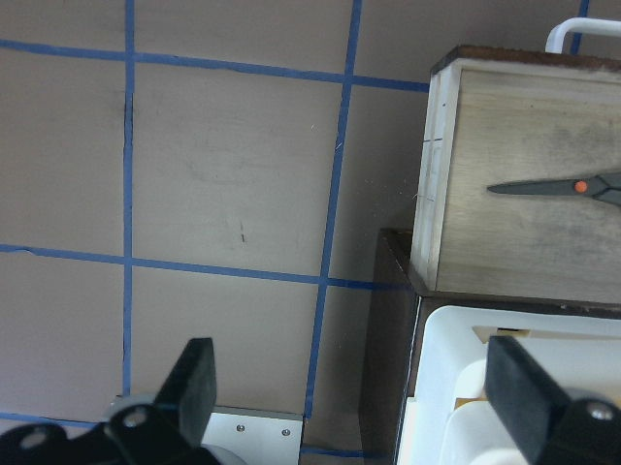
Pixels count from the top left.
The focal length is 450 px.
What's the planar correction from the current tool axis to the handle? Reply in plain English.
Shift 0.182 meters right and 0.155 meters up.
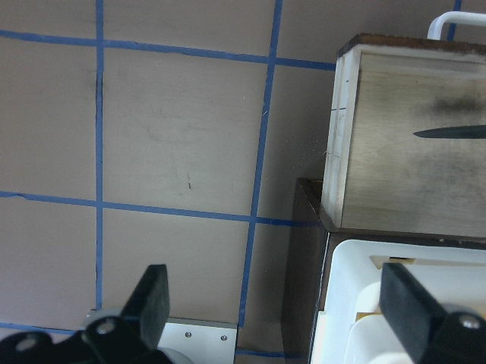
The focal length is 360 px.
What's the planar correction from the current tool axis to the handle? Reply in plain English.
Shift 0.193 meters right and 0.155 meters up.
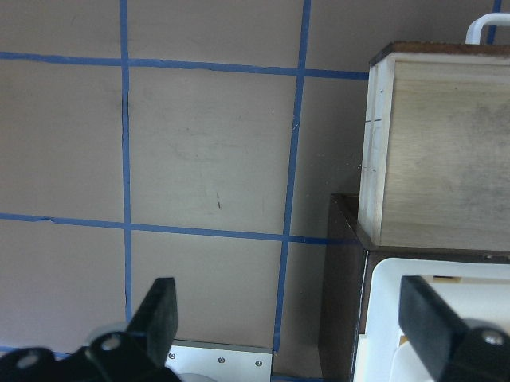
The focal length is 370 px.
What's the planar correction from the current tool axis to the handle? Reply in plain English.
Shift 0.195 meters right and 0.154 meters up.
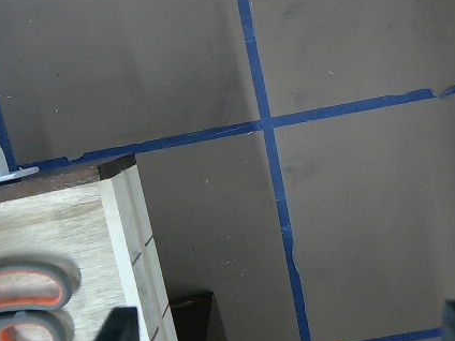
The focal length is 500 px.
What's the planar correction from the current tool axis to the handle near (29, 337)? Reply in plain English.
Shift 0.177 meters left and 0.115 meters down.
